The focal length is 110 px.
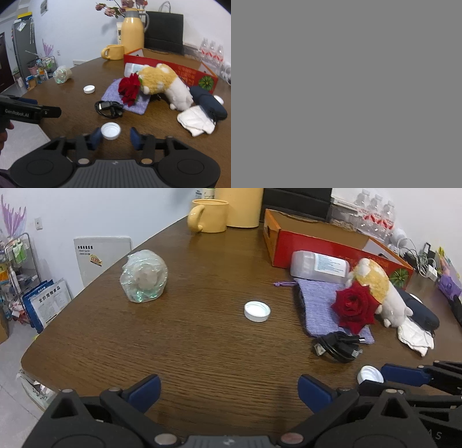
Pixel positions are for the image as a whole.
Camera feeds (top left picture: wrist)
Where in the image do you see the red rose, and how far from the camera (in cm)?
(129, 90), 18.9 cm

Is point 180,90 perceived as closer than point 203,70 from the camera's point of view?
Yes

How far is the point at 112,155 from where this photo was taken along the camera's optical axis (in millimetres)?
140

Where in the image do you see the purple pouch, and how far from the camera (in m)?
[141,106], 0.208 m

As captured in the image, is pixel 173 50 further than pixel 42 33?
No

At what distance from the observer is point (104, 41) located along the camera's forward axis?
88.3 centimetres

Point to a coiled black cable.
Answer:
[109, 108]

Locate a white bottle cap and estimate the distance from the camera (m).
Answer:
(111, 130), 0.165 m

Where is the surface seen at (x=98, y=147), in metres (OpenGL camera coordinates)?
(-0.025, -0.064, -0.150)

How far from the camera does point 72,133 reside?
171mm

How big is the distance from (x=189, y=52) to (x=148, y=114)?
1.796 ft

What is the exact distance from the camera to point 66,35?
1090mm

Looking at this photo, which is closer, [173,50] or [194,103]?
[194,103]

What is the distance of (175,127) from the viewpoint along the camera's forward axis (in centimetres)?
17.2

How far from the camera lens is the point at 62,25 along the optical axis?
1.020 m

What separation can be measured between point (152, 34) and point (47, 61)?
5.015 feet

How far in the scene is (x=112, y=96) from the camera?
0.759ft

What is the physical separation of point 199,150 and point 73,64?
59.61 inches

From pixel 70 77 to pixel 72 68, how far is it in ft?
0.392

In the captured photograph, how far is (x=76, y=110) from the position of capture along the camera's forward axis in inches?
8.62

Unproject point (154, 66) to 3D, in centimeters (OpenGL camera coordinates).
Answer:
(11.9, 11.6, -30.1)
